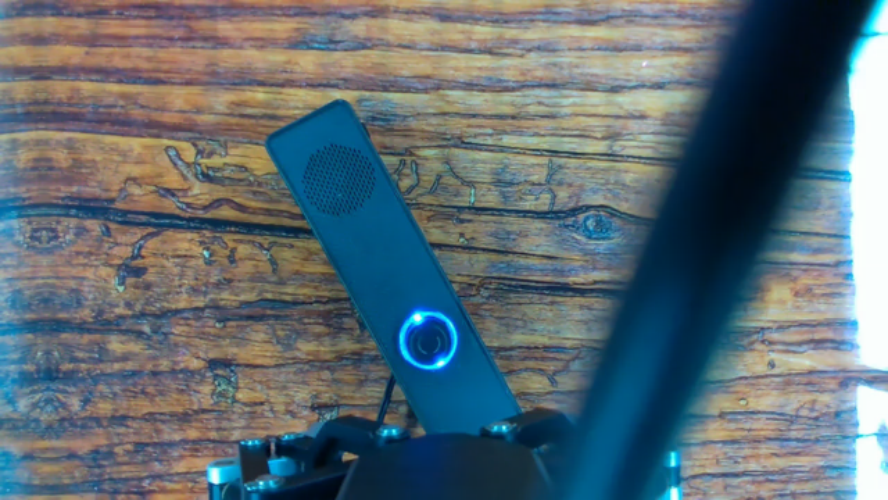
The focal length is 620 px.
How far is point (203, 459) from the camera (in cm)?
44.9
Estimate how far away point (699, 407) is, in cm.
45.3
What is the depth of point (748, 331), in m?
0.452
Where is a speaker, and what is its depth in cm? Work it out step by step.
Pixel: (325, 157)
Edges: (351, 297), (432, 252)
Size in pixels = √((432 - 351)² + (297 - 252)²) = 93 px
Real size ≈ 5.8 cm
Depth = focal length · real size / size in pixels = 620 · 5.8 / 93 = 38.7 cm
